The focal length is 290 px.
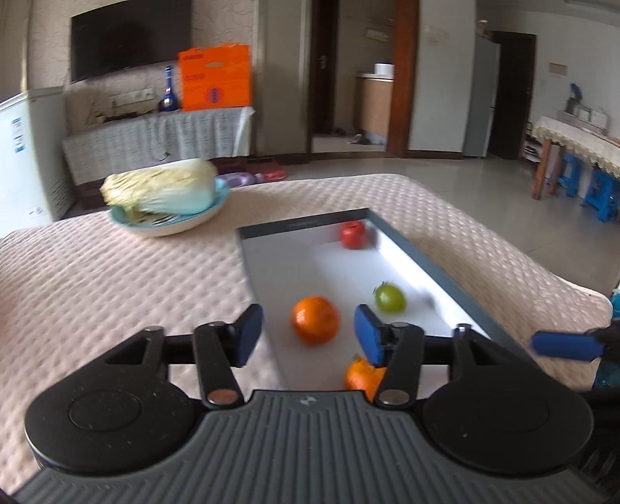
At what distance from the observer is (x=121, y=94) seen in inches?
59.31

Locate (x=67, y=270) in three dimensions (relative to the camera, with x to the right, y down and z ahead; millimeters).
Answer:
(-333, 37, 295)

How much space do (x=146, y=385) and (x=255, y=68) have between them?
213.1 cm

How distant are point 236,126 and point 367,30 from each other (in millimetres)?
2579

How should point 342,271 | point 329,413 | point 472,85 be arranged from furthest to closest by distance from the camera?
point 472,85, point 342,271, point 329,413

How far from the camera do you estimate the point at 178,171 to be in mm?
384

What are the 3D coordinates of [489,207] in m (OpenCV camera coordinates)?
(1.317, -0.260, 1.807)

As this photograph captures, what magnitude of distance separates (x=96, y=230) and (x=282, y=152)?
75.08 inches

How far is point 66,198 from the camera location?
1393 millimetres

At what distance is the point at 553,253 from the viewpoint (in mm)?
1322

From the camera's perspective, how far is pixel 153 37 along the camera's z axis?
1335 mm

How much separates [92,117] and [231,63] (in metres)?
1.13

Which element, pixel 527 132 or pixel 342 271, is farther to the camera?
pixel 527 132

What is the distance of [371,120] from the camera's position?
3075mm

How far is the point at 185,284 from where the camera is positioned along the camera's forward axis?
29.7 cm

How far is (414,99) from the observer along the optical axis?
2294 mm

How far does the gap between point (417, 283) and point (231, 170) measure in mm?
1610

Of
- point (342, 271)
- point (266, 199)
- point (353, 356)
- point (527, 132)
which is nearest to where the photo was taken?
point (353, 356)

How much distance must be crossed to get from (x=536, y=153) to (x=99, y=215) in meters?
4.47

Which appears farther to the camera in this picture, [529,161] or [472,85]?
[529,161]

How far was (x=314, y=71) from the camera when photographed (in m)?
1.90

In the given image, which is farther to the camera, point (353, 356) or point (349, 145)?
point (349, 145)

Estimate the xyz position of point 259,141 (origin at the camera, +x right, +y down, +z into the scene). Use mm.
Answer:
(-369, -753, 2040)
